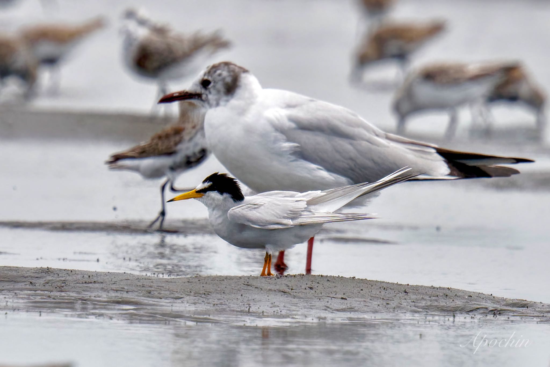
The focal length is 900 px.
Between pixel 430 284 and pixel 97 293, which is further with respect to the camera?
pixel 430 284

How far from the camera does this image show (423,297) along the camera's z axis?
484cm

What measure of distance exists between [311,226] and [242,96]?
1263 millimetres

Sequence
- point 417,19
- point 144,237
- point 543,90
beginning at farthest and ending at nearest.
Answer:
point 417,19, point 543,90, point 144,237

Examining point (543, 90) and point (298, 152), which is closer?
point (298, 152)

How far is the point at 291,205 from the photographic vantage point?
5.20 meters

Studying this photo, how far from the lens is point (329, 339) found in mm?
4055

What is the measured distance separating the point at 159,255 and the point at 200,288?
1259mm

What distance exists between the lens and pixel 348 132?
20.4ft

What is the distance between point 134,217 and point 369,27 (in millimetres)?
14632

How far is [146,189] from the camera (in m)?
8.48

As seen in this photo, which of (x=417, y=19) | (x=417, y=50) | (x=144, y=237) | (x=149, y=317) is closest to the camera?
(x=149, y=317)

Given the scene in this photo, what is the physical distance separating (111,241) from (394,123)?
8.33 meters

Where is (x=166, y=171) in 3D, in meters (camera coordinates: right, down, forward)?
(-0.86, -0.09, 7.14)

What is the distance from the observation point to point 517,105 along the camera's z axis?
1423 centimetres

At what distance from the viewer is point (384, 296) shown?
190 inches

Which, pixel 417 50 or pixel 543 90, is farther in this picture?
pixel 417 50

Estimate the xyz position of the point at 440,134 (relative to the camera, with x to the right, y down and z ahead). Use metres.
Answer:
(2.34, -0.69, 12.76)

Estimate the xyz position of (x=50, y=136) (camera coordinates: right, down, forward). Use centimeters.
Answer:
(-260, -54, 1044)

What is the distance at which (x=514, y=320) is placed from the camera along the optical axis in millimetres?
4535

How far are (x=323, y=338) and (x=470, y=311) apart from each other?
3.23 ft

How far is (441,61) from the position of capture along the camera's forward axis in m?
14.3

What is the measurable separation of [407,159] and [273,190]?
967mm
